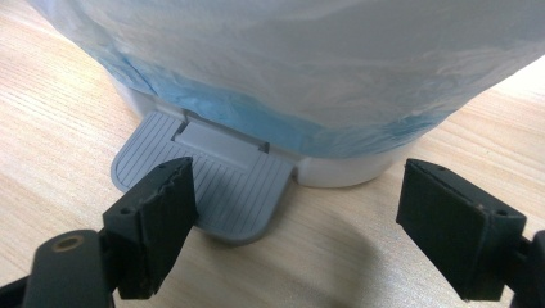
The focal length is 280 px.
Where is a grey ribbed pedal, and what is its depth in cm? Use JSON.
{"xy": [241, 176], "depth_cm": 9.7}
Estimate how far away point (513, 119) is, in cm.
17.1
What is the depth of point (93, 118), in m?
0.14
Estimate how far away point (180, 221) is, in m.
0.08
